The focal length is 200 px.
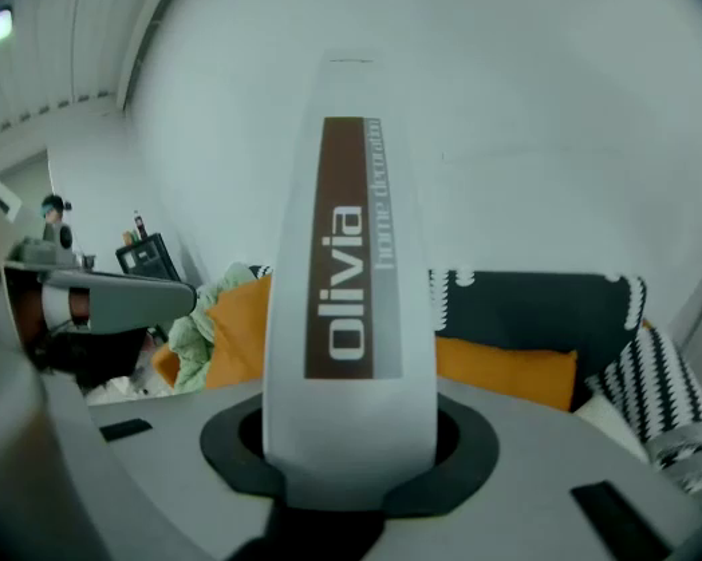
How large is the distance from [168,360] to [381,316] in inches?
42.95

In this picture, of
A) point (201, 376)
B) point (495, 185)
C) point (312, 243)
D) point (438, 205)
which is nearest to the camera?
point (312, 243)

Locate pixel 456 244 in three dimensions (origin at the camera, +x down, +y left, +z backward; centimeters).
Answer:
(-9.0, -27.0, -48.3)

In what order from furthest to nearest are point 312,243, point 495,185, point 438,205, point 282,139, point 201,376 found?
1. point 201,376
2. point 282,139
3. point 438,205
4. point 495,185
5. point 312,243

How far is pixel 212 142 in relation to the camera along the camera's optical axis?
0.74 metres

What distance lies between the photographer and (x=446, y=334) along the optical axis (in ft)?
1.68

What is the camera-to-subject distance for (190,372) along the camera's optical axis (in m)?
0.70

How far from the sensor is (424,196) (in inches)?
18.26

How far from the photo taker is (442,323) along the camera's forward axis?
0.51 m

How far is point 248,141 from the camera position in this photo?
0.64 meters

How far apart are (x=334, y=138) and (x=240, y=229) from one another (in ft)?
3.33

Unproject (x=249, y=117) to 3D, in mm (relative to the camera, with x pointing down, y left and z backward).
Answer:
(-611, 382, -579)

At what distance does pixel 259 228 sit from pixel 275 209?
0.524 feet

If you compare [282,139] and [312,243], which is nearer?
[312,243]

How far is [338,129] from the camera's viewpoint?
84 mm

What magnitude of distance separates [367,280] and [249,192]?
90.4 centimetres

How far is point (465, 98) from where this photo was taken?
30.8 centimetres

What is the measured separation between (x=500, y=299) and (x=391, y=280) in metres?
0.52

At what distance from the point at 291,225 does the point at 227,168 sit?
39.86 inches

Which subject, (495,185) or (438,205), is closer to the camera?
(495,185)

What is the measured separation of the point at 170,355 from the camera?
70.0 centimetres

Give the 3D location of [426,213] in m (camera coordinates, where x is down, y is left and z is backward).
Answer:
(-0.169, -0.194, -0.482)

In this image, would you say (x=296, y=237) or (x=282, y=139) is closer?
(x=296, y=237)
